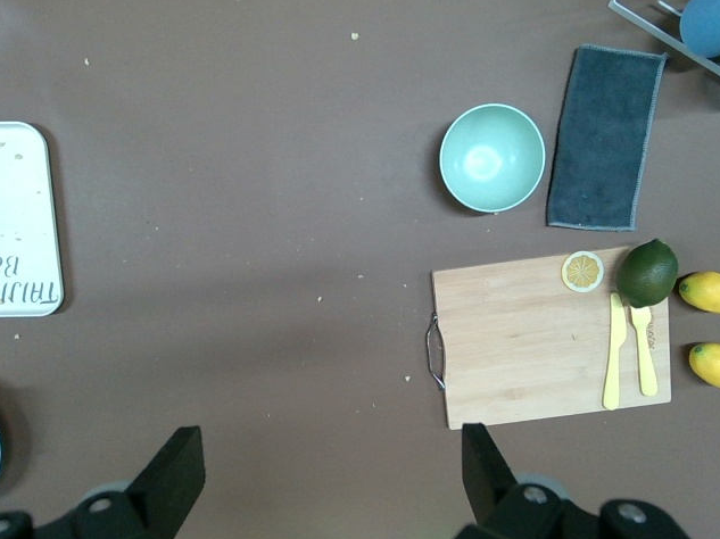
Tell me if the spot at pixel x=27, y=133 is beyond 31 inches from the camera. Answer: no
Roughly how far is the cutting board at pixel x=548, y=339 from the spot at pixel x=524, y=98 in the actual scene? Answer: 13.1 inches
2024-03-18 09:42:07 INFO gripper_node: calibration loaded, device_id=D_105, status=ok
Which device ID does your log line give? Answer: D_105
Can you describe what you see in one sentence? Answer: I see a grey-brown tabletop with kitchen items and fruit spread across it, including a wooden board with yellow cutlery, a turquoise bowl, a blue cloth and a white tray, with black gripper parts at the bottom edge.
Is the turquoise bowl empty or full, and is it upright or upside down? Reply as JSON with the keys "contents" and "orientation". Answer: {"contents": "empty", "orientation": "upright"}
Estimate how far from the lens the cutting board at pixel x=548, y=339 is. Answer: 24.3 inches
10 inches: is the spot at pixel x=635, y=462 farther than that from the camera? Answer: yes
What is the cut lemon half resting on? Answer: The wooden cutting board
